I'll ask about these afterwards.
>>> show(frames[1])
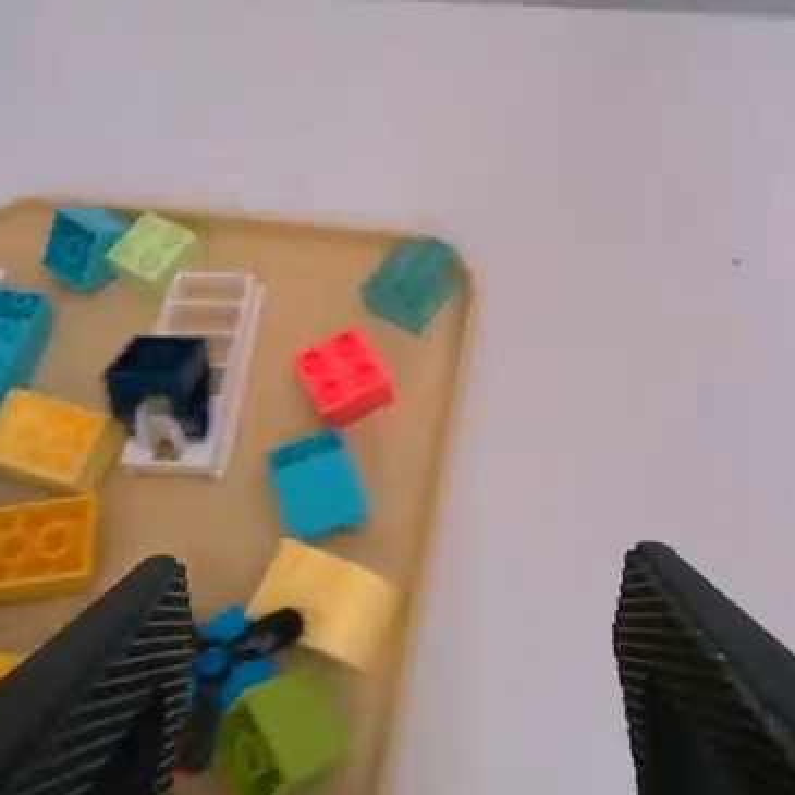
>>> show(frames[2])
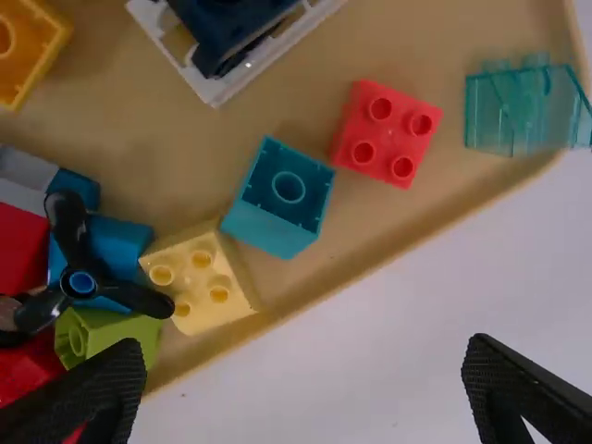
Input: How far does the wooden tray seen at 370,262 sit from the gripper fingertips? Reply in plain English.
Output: Measured from the fingertips, the wooden tray seen at 370,262 is 7.8 centimeters away.
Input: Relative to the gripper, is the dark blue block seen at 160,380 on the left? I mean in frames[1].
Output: yes
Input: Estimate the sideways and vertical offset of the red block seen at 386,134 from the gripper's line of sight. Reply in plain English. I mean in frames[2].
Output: Centering the claw on the red block seen at 386,134 means moving it 3.0 centimeters to the right and 4.4 centimeters up.
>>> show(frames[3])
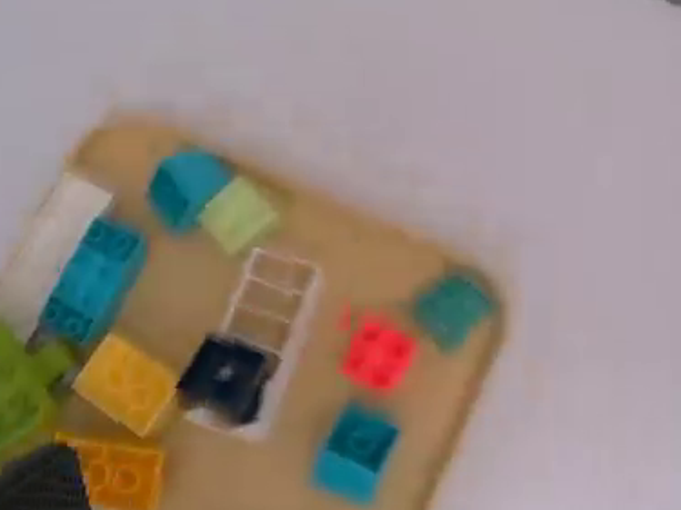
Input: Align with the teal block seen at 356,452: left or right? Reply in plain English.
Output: The side of the gripper that the teal block seen at 356,452 is on is the left.
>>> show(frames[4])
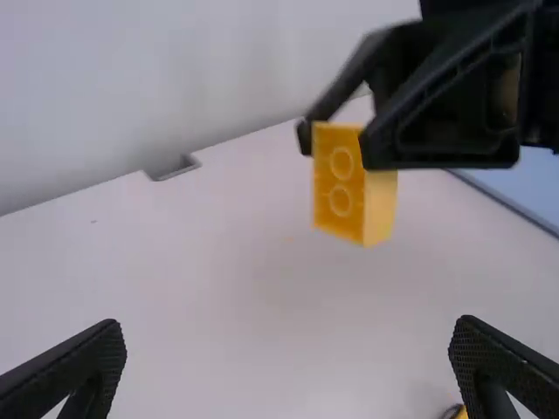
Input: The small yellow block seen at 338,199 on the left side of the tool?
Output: no
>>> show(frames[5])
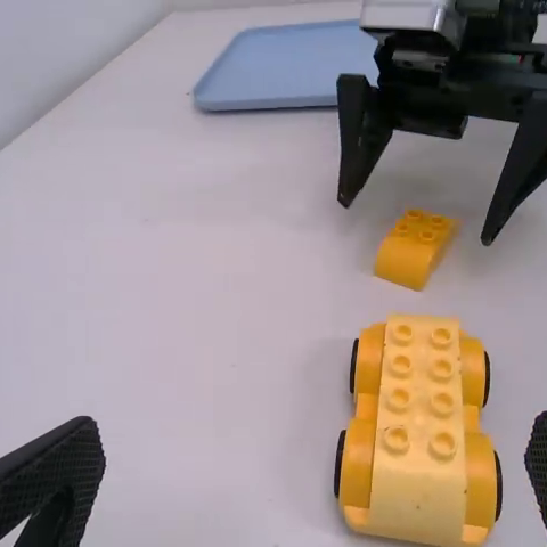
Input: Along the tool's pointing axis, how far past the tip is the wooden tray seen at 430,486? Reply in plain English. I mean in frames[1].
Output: The wooden tray seen at 430,486 lies ahead of the gripper tips, along the gripper axis, by 20.4 centimeters.
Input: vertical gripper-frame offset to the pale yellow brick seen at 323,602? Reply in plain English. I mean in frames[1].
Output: To line the gripper up with the pale yellow brick seen at 323,602 in its own frame, it must move 16.3 centimeters down.
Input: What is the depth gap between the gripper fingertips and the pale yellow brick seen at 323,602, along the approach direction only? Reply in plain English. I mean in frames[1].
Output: Only counting the approach direction, the pale yellow brick seen at 323,602 is forward of the fingertip plane by 15.3 centimeters.
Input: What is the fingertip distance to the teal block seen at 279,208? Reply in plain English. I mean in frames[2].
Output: From the fingertips, the distance to the teal block seen at 279,208 comes to 5.7 centimeters.
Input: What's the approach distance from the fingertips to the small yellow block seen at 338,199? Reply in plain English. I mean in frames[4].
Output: Measured along the approach axis, the fingertips are short of the small yellow block seen at 338,199 by 5.9 centimeters.
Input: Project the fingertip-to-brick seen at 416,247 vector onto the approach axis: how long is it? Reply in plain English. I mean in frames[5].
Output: In the gripper's forward direction, the gap from the tips to the brick seen at 416,247 measures 17.5 centimeters.
